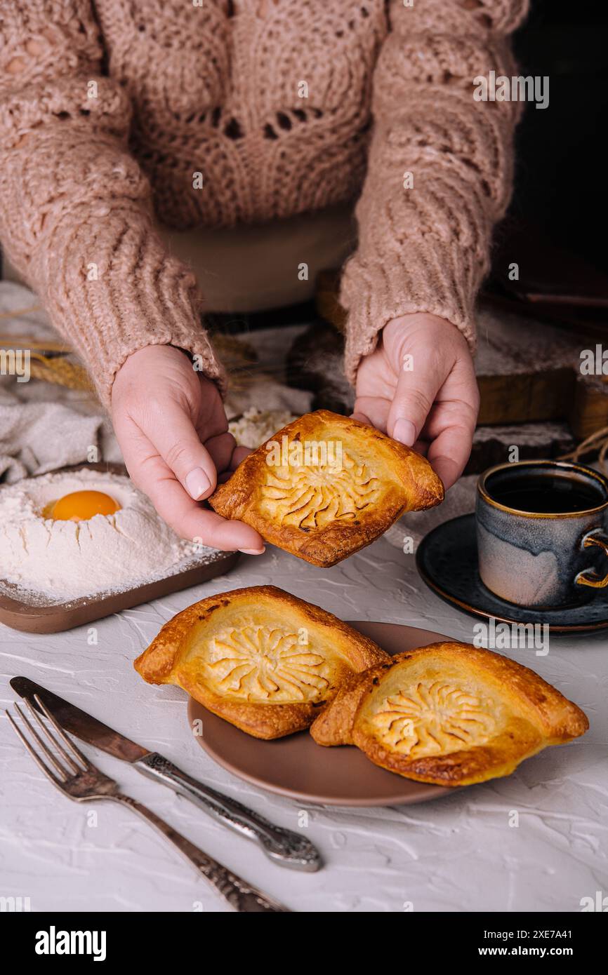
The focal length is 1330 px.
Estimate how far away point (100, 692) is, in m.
0.776
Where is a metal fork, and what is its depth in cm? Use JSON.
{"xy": [105, 788], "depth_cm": 69.0}
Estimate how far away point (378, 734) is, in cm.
67.3
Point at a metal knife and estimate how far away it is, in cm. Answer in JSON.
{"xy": [177, 779], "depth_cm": 68.6}
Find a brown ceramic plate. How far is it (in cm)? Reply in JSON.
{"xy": [313, 760], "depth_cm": 68.2}
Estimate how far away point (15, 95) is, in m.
1.006
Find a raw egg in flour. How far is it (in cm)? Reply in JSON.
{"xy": [81, 506], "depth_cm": 90.5}
